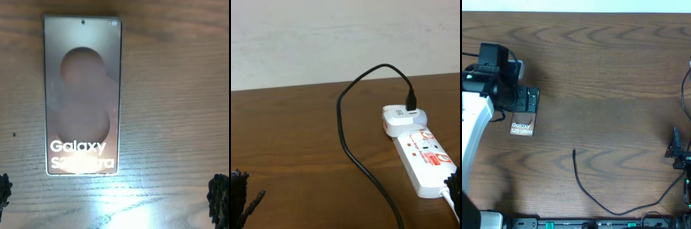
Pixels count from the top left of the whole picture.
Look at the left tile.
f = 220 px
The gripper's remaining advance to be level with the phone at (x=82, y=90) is 13.5 centimetres.
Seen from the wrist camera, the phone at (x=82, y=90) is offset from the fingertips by 2.7 centimetres left.
